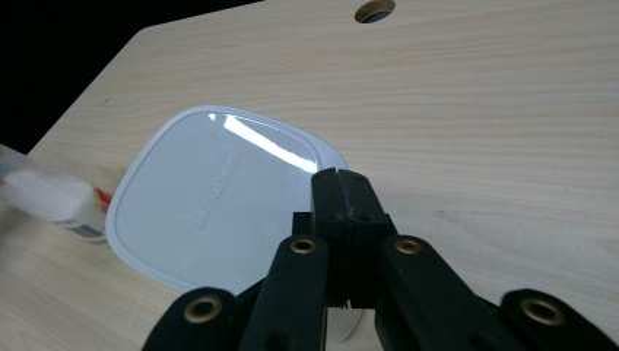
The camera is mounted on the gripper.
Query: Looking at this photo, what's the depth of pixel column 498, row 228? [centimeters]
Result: 20 centimeters.
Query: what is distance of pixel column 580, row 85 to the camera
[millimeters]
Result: 229 millimeters.
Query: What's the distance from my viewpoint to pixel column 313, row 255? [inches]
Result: 3 inches.
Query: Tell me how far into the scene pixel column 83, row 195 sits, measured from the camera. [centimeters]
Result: 26 centimeters.
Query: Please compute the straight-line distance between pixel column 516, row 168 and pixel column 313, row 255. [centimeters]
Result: 20 centimeters.
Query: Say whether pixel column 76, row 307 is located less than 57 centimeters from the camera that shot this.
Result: Yes.
